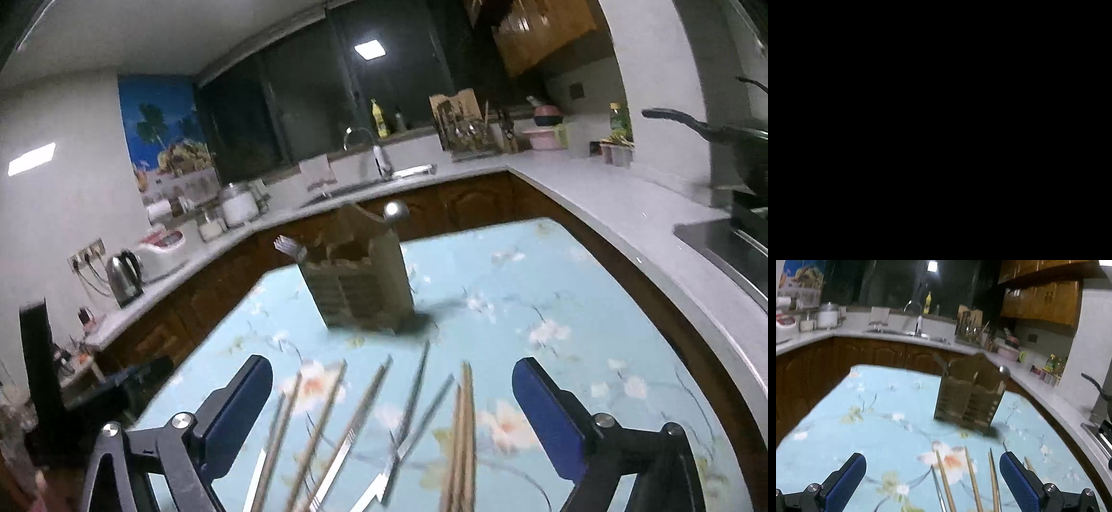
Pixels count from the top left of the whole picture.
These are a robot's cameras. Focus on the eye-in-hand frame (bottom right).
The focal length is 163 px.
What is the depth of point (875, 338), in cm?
122.9
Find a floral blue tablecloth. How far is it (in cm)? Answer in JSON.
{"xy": [859, 432], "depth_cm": 31.3}
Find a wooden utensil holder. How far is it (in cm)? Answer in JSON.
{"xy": [968, 402], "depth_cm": 37.0}
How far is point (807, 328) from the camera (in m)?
1.149
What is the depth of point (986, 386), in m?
0.394
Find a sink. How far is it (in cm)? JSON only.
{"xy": [918, 332], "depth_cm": 160.0}
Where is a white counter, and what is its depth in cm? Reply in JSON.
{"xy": [1044, 397], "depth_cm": 64.5}
